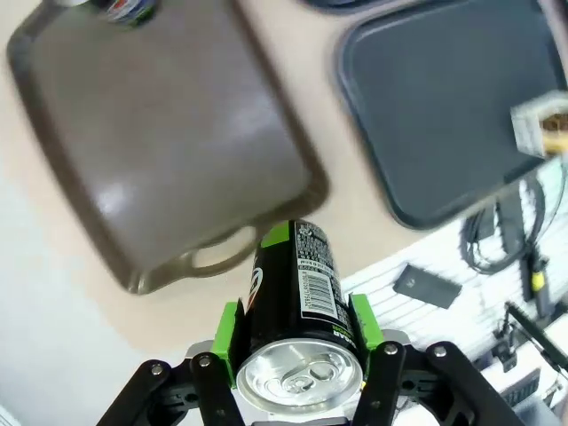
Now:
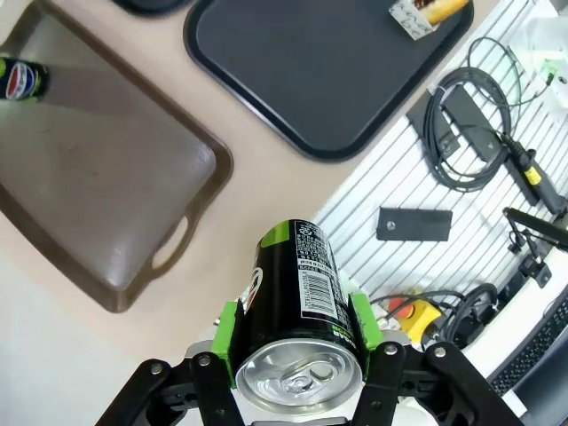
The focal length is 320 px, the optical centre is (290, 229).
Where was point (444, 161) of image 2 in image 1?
[476, 242]
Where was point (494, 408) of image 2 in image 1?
on the gripper
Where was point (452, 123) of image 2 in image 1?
[496, 212]
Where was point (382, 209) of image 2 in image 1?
[409, 265]
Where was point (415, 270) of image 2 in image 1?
[409, 325]
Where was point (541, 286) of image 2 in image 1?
[505, 371]
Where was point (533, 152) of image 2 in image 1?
[548, 259]
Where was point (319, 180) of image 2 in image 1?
[389, 238]
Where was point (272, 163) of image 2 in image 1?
[358, 208]
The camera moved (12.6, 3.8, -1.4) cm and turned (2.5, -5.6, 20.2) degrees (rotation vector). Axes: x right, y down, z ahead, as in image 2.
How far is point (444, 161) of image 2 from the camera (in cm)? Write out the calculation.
Same point in image 1: (476, 242)
Lens distortion: too large to triangulate
Estimated depth ~ 52.7 cm
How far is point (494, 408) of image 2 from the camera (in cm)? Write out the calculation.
Same point in image 1: it moves with the camera, so can't triangulate
Estimated depth ~ 6.7 cm
